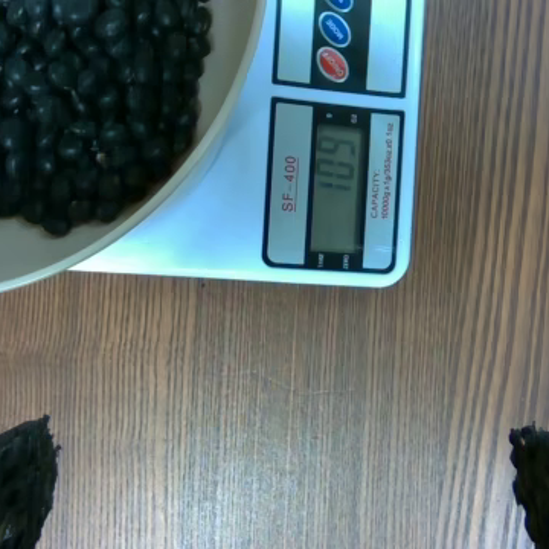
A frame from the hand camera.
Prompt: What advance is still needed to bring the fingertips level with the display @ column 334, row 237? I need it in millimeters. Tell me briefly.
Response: 118 mm in the pointing direction.

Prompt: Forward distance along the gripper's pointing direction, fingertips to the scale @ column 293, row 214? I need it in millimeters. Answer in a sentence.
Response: The scale is 120 mm ahead.

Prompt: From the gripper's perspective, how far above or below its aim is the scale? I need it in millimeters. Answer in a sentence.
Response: Moving 6 mm up aligns it.

